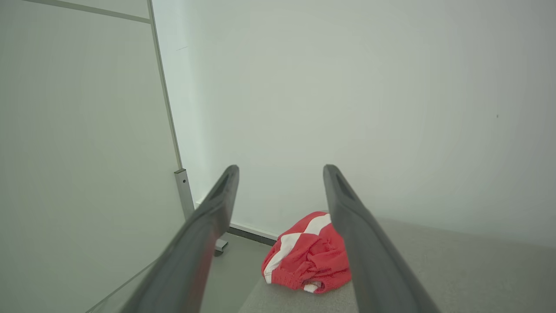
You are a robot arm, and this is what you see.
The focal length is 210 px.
the spot at pixel (407, 206) observed depth (centimetres)	62.3
the spot at pixel (486, 253) observed depth (centimetres)	37.7
the spot at pixel (187, 53) observed depth (centimetres)	83.1
the spot at pixel (69, 51) observed depth (centimetres)	50.4
the spot at pixel (132, 46) observed depth (centimetres)	64.1
the spot at pixel (395, 64) observed depth (centimetres)	54.7
distance from the spot at pixel (486, 253) to the spot at pixel (69, 51) (centimetres)	103.9
the spot at pixel (407, 206) to the spot at pixel (395, 64) dist (centimetres)	40.7
